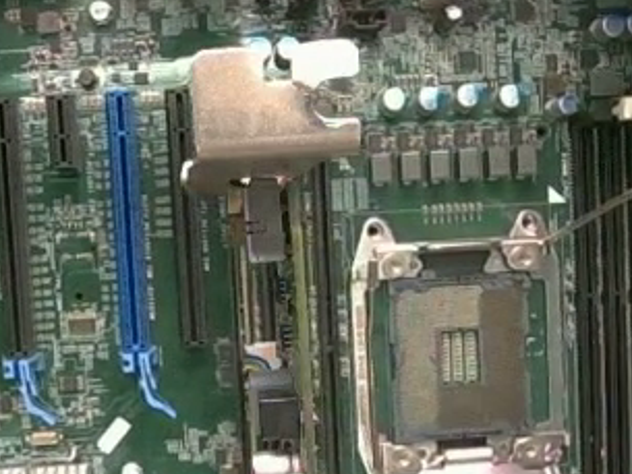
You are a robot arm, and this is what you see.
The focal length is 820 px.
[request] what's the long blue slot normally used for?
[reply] it's used for plugging an expansion card, like a graphics card, into the board.
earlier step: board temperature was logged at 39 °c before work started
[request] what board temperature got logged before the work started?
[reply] 39 °c
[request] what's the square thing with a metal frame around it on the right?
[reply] that's a cpu socket with its metal retention frame.
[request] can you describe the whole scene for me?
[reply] it's a view of a green computer motherboard with lots of small components on it. there are black and blue expansion slots on the left, a shiny metal bracket near the top middle, and a cpu socket on the right. dark memory slots run along the right edge.
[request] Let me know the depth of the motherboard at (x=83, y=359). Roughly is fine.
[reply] 28 centimetres
